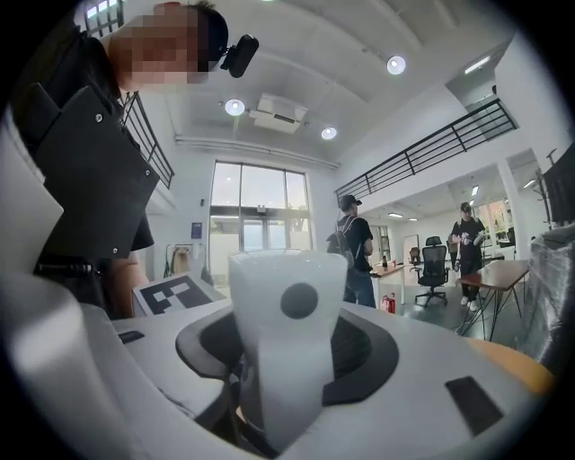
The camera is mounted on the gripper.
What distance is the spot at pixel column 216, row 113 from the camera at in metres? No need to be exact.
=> 4.2
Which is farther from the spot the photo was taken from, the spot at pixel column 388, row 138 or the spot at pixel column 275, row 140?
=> spot at pixel column 275, row 140
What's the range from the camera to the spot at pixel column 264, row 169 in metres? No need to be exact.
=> 6.2
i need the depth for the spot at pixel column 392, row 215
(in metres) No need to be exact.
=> 5.8
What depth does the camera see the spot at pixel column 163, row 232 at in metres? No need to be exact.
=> 3.7
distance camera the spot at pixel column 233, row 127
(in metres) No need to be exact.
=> 5.0
